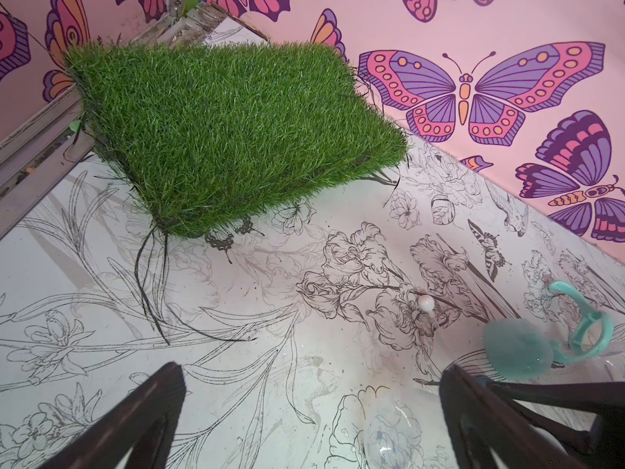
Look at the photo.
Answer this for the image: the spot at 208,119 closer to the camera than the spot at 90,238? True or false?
False

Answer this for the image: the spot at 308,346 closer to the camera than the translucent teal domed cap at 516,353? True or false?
True

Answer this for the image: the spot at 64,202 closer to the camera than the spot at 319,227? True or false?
True

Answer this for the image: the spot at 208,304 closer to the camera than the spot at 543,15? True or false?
True

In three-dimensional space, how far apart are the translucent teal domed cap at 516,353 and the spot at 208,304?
I get 35.4 centimeters.

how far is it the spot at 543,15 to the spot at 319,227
The distance is about 39.4 centimeters.

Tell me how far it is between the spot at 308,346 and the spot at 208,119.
approx 24.0 centimeters

